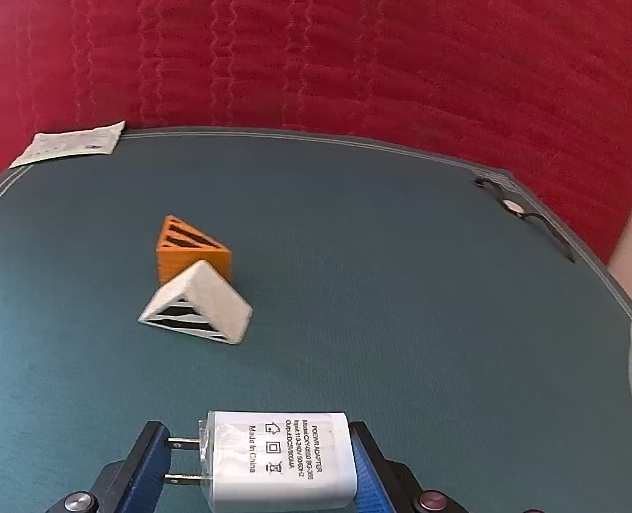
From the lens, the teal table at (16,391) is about 5 in away.
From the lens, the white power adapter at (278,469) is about 3 in away.
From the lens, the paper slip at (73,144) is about 16 in away.
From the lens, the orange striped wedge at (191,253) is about 8 in away.
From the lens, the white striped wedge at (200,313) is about 7 in away.
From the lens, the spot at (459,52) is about 20 in away.
